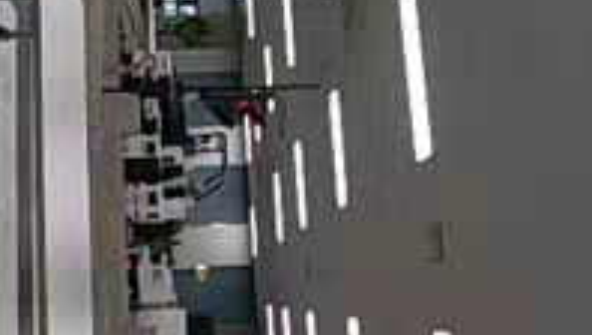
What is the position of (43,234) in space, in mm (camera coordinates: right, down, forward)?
(-509, 135, 1243)

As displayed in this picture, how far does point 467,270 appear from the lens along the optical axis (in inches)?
163.82

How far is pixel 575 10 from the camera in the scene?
302.9cm

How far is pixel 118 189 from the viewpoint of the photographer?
25.841 feet

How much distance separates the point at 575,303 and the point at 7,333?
2.798 meters

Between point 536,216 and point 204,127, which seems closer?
point 536,216

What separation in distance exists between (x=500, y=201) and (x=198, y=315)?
7.592 metres

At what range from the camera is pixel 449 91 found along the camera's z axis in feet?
14.318

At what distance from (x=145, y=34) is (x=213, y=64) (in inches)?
45.49

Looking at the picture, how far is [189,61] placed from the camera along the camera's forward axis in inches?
388.72

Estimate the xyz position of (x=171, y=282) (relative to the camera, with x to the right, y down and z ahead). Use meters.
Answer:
(-1.902, 1.759, 9.713)

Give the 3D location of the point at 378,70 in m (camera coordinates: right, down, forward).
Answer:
(0.667, -0.828, 5.820)

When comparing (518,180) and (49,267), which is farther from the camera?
(518,180)

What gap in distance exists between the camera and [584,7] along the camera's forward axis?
2.967 metres

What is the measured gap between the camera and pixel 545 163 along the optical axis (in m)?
3.295

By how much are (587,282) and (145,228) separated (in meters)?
7.607

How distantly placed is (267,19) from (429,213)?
5.687 m

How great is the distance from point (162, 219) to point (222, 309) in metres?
1.959

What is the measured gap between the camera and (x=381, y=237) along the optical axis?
587.9 centimetres

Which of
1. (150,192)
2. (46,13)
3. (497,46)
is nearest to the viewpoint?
(46,13)

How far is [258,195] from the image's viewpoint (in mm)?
10397

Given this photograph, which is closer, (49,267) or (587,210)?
(49,267)

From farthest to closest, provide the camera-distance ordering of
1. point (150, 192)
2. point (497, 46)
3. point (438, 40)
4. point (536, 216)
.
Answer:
1. point (150, 192)
2. point (438, 40)
3. point (497, 46)
4. point (536, 216)
